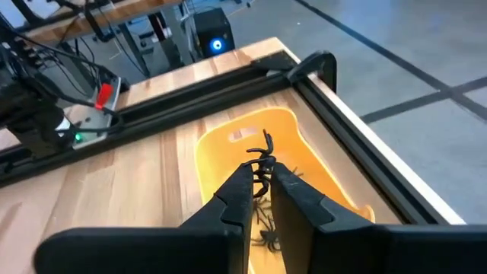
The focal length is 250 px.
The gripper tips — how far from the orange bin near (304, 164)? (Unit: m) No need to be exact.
0.14 metres.
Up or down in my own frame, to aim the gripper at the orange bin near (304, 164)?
Down.
